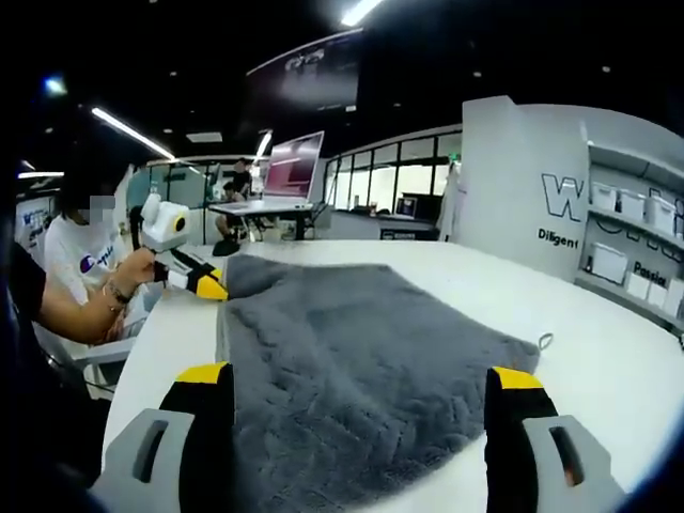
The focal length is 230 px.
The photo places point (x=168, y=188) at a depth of 12.6 feet.
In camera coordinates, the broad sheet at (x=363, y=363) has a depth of 0.7 feet.
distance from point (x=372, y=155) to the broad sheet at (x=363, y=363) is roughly 18.6 feet
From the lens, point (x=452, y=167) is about 8.0 feet away.
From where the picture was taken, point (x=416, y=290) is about 1.3 feet away.
